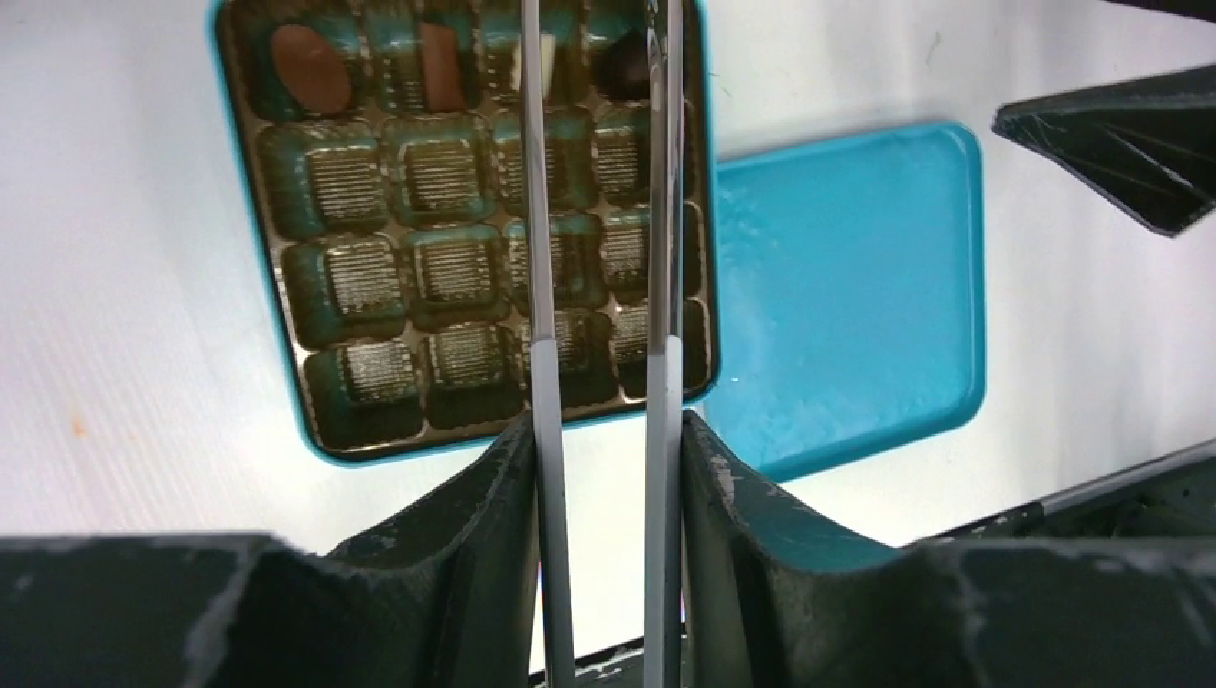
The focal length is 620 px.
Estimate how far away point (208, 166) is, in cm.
26.2
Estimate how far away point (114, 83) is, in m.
0.247
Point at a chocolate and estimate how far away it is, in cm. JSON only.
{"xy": [310, 68], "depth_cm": 23.8}
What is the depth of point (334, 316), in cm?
26.4
